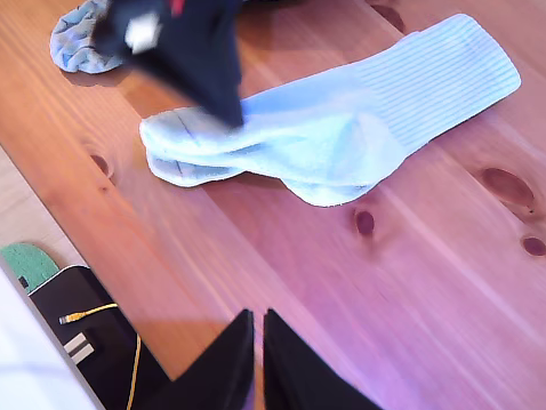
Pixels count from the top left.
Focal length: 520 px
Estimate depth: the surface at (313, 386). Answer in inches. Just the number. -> 3.5
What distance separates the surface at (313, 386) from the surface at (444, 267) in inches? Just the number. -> 9.7
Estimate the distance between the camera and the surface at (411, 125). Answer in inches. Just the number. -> 13.1
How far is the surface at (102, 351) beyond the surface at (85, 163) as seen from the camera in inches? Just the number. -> 22.3
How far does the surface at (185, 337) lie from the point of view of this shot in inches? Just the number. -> 11.8
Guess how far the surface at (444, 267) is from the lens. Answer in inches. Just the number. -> 12.5
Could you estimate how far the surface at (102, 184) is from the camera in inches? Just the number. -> 13.2
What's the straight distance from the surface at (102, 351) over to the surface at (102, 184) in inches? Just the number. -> 26.1
